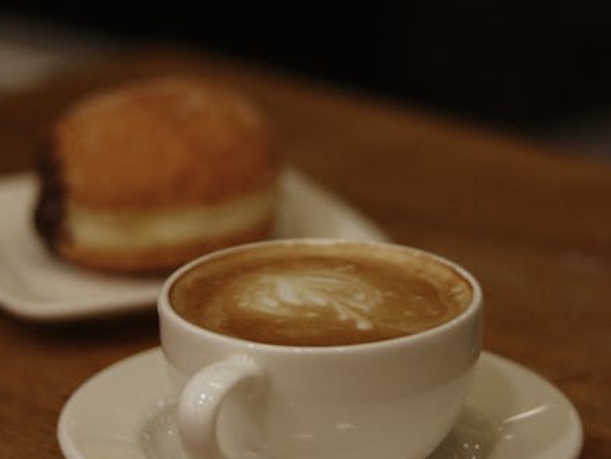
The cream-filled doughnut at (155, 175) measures 9.6 cm across.
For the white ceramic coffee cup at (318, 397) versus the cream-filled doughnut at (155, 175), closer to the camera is the white ceramic coffee cup.
